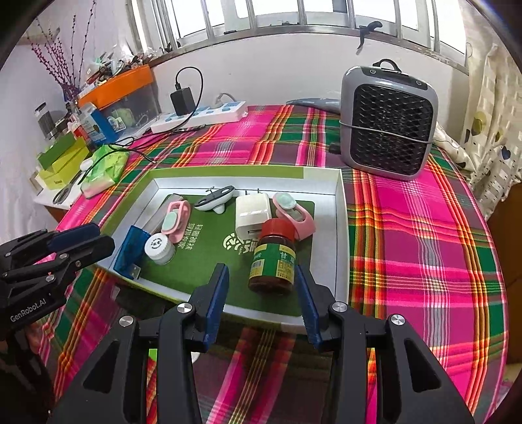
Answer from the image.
Is the white charger too wide for the robot's fingers, which open to 0.08 meters? Write 1 for yes and 0 for no. 0
As the camera sees it, how much left or right, up or down, and forward or back does the white charger @ x=253, y=208 need to travel to get to the brown medicine bottle @ x=274, y=253? Right by 0.016 meters, down by 0.033 meters, back by 0.047 meters
Quick check: is the brown medicine bottle more than 0.01 meters wide? Write 1 for yes and 0 for no. 1
